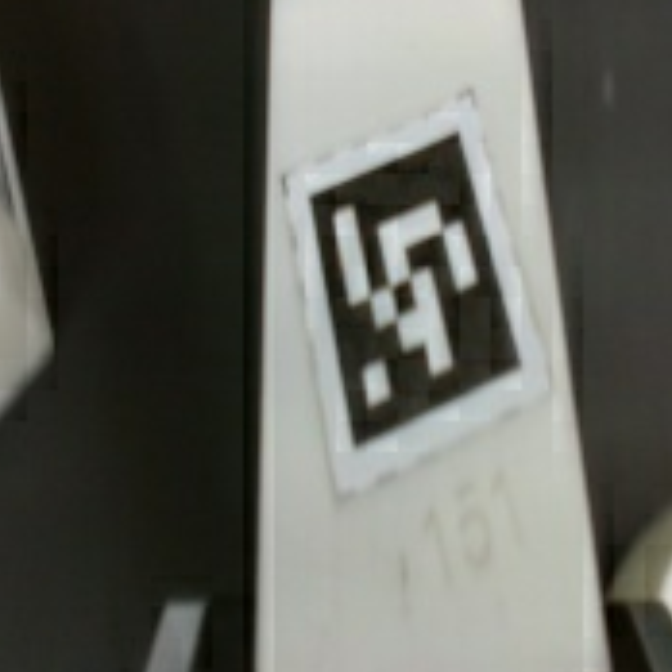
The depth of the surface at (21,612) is 0.164 m.
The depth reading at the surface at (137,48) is 0.192 m.
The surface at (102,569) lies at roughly 0.167 m from the camera.
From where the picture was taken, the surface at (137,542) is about 0.168 m away.
